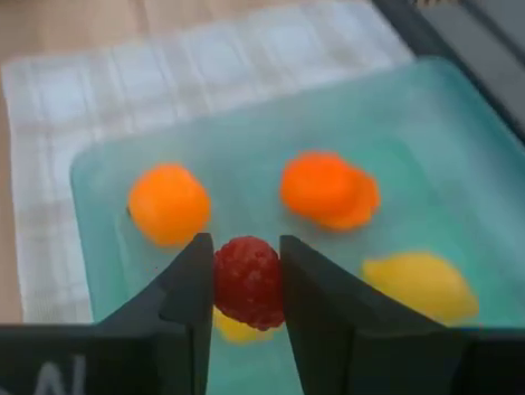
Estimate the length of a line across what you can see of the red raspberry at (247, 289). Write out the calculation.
Physical size ≈ 2.5 cm
Endpoints: (244, 236), (250, 326)
Apparent size = sqrt((250 - 244)^2 + (326 - 236)^2) = 90 px
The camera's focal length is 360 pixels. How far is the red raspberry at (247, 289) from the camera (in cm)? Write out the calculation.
Distance = focal length * physical size / apparent size = 360 * 2.5 / 90 = 10.0 cm
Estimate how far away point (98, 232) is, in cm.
26.3
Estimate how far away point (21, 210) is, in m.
0.270
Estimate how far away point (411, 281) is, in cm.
21.1
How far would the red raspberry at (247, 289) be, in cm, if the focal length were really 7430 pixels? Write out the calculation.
Distance = focal length * physical size / apparent size = 7430 * 2.5 / 90 = 206.4 cm
